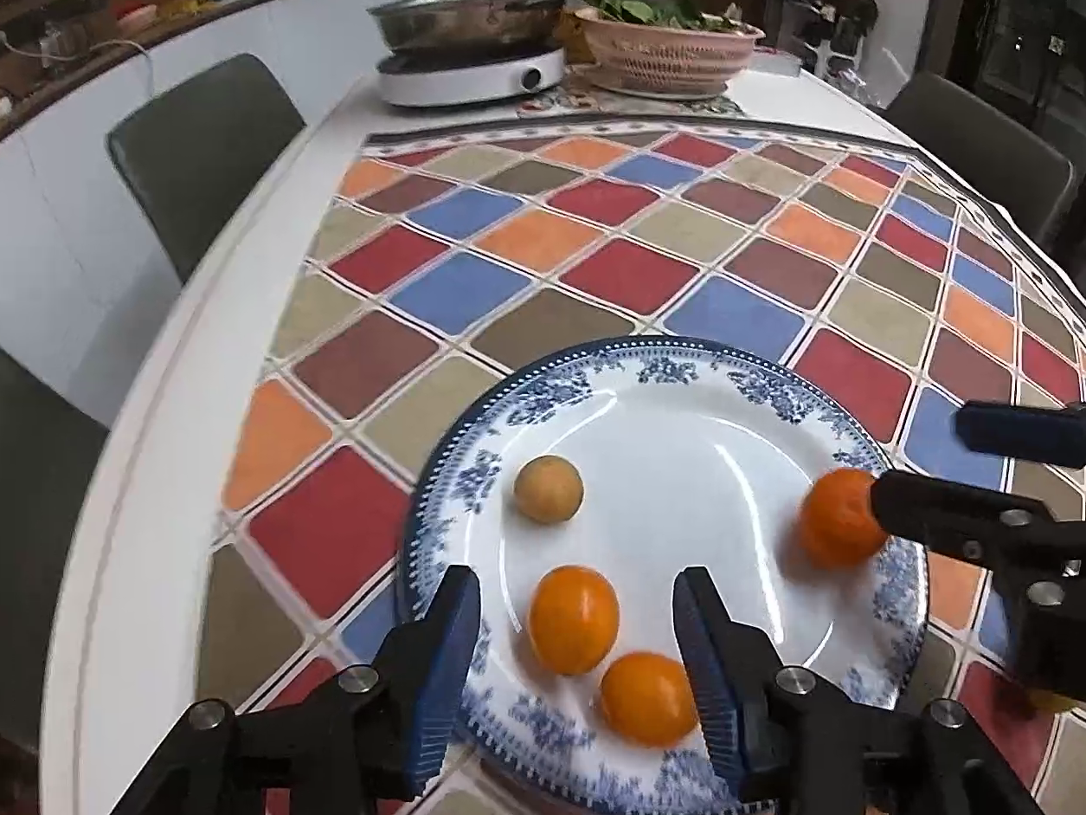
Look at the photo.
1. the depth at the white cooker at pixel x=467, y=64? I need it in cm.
That's 49.8 centimeters.
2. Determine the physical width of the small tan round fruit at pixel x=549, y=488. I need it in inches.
Best guess: 1.1 inches.
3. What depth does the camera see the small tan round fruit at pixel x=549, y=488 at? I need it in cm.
I'd say 20.7 centimeters.
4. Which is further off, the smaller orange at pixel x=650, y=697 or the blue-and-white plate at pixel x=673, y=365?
The blue-and-white plate is the farther one.
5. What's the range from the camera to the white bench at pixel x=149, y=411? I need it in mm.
About 263 millimeters from the camera.
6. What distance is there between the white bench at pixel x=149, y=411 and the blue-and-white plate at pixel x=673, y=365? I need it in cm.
~32.7 centimeters
